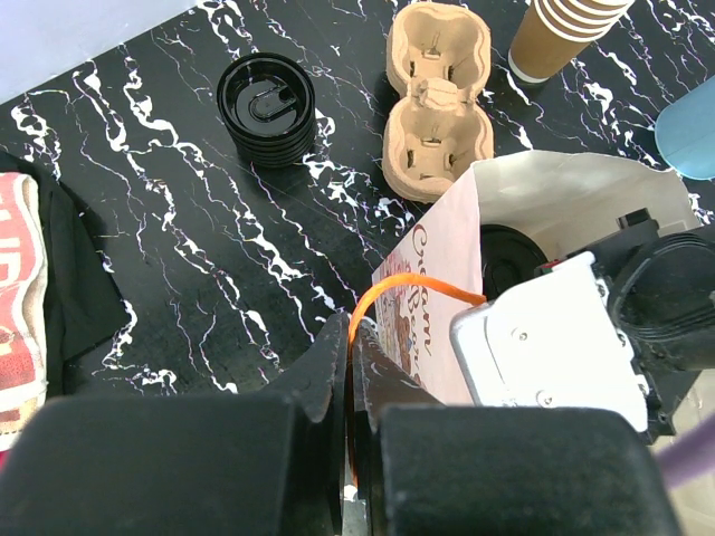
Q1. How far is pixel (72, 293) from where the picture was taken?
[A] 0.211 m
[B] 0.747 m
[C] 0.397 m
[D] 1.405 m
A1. C

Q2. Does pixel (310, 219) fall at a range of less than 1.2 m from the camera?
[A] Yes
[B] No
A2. A

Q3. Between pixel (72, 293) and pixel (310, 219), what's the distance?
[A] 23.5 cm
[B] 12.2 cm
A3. A

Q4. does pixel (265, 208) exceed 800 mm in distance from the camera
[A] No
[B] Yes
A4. A

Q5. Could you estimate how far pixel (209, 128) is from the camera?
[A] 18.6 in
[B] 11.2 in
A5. A

